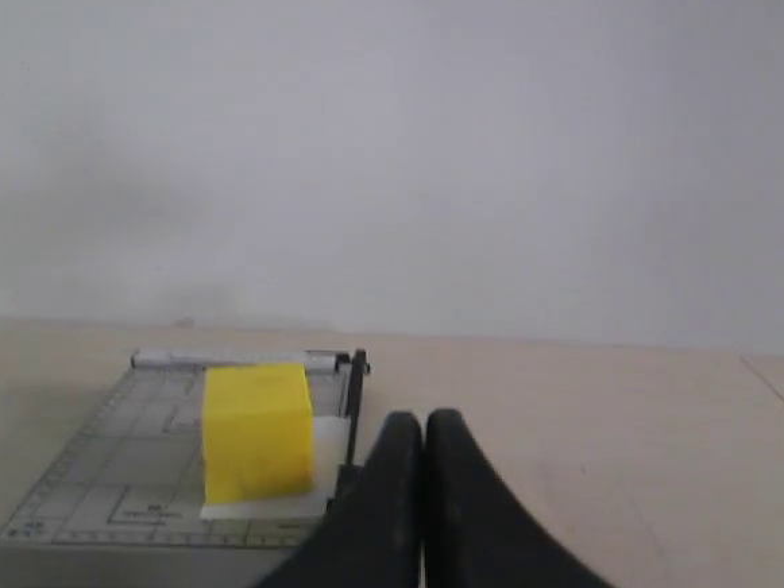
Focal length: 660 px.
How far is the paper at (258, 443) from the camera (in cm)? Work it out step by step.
Real span ~ 8.1 cm
Edge pixels: (254, 366), (261, 499)
Span in pixels = sqrt((261 - 254)**2 + (499 - 366)**2) = 133 px
Distance from the camera = focal length * real span / span in pixels = 660 * 8.1 / 133 = 40.2 cm
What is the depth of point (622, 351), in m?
0.714
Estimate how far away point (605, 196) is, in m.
0.658
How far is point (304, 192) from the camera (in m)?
0.656
